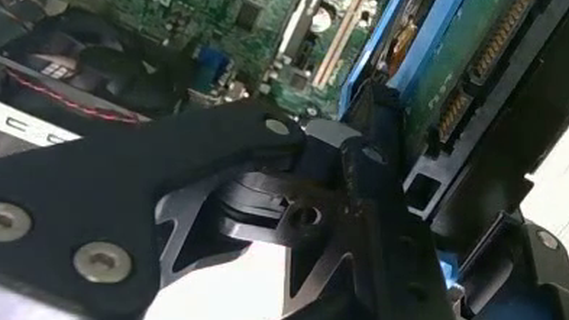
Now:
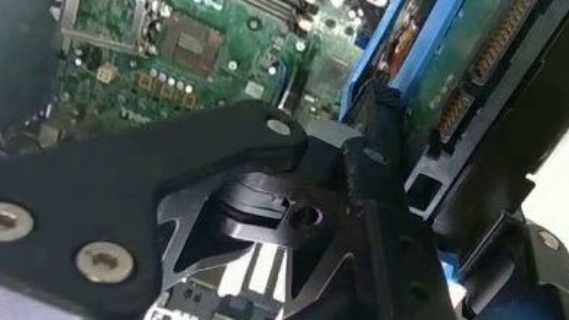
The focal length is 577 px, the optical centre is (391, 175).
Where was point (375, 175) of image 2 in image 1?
on the gripper
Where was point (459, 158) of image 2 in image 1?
moved
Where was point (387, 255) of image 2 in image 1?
on the gripper
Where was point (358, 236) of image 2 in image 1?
on the gripper
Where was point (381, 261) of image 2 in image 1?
on the gripper
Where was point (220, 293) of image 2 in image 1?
hidden
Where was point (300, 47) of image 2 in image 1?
out of view
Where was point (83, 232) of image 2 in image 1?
on the gripper
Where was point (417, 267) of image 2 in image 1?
on the gripper
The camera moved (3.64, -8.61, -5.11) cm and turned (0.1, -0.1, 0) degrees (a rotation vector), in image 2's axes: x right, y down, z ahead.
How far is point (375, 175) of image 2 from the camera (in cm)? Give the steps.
In image 1: it moves with the camera, so can't triangulate
Depth by eye ≈ 11.1 cm
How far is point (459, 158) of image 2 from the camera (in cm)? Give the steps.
In image 1: it moved, so can't triangulate
Depth by eye ≈ 12.7 cm
